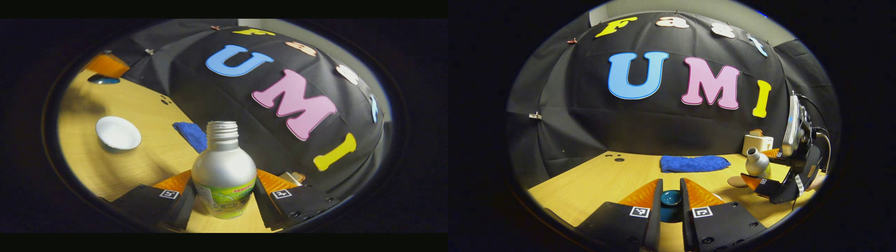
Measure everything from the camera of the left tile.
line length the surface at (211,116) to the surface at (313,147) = 58.6 centimetres
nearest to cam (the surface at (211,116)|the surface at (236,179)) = The surface at (236,179)
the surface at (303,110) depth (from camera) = 43.7 centimetres
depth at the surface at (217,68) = 48.1 centimetres
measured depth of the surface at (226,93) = 52.5 centimetres
